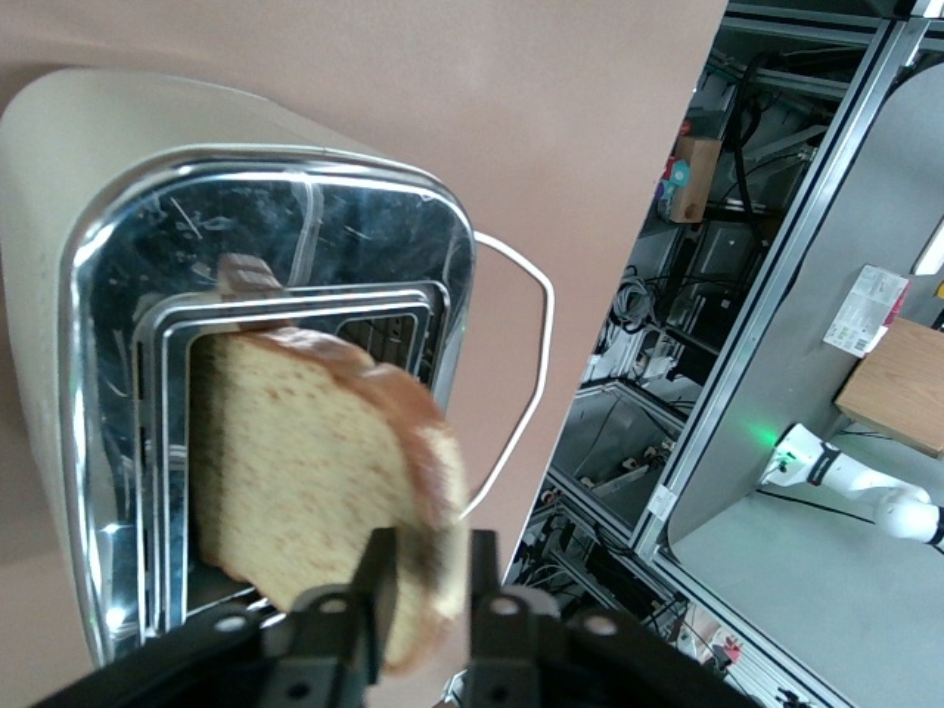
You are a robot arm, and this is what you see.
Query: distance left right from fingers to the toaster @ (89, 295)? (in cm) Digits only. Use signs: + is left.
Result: +9.5
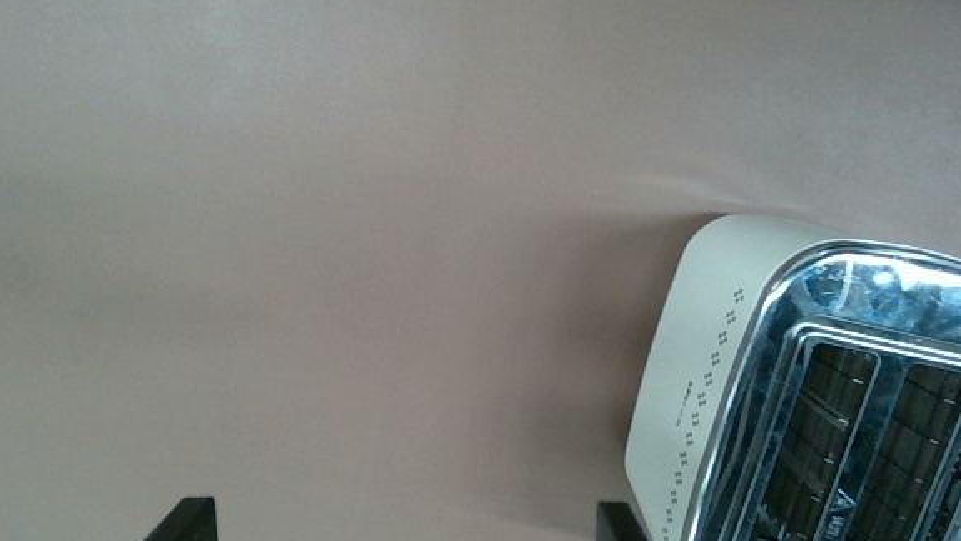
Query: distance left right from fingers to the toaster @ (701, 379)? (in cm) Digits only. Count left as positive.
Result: -16.5
